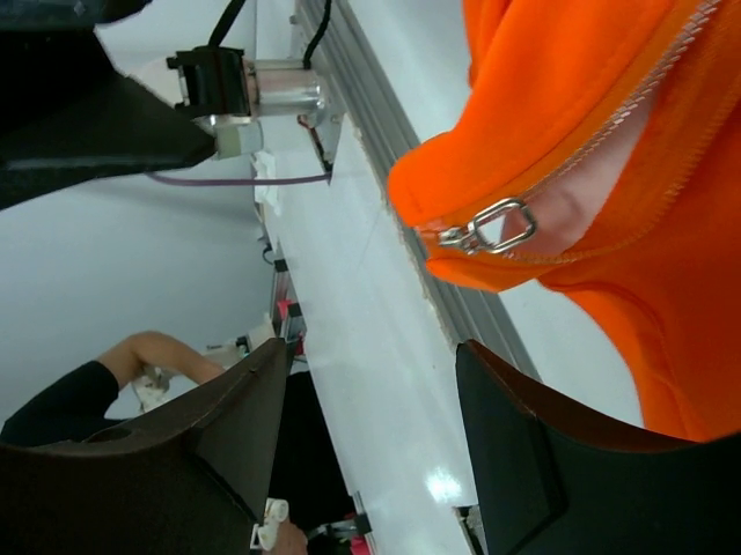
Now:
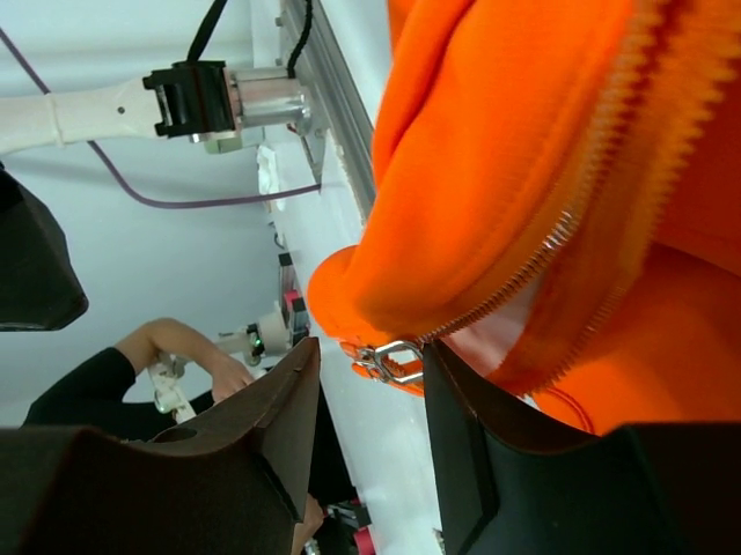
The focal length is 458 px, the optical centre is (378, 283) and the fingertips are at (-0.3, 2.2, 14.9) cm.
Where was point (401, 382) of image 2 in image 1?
[497, 252]
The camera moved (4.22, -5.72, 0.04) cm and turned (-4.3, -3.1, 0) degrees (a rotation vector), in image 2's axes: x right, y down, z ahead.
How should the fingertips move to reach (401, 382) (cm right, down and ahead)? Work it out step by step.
Match in image 1: (497, 252)
Lens distortion: small
Corrected for the turn = (497, 252) rotated by (4.3, 3.1, 0) degrees = (525, 216)
Shift in y = 216 - 382 = -166 px
Pixels from centre = 216 - 283 = -67 px
Depth = (focal length * move down - pixels from centre * move ahead) / shift = (458 * (-5.72) - (-67) * 0.04) / (-166) = (-2619.76 - (-2.68)) / (-166) = -2617.08 / (-166) = 15.8 cm
Right of the camera = (x - centre x) * depth / focal length = (401 - 378) * 15.8 / 458 = 0.8 cm
Down from the camera = (y - centre y) * depth / focal length = (382 - 283) * 15.8 / 458 = 3.4 cm
Offset = (right, down, depth) - fingertips = (0.8, 3.4, 15.8) - (-0.3, 2.2, 14.9) = (1.1, 1.2, 0.9) cm
Would closing now pinch that exact spot? maybe
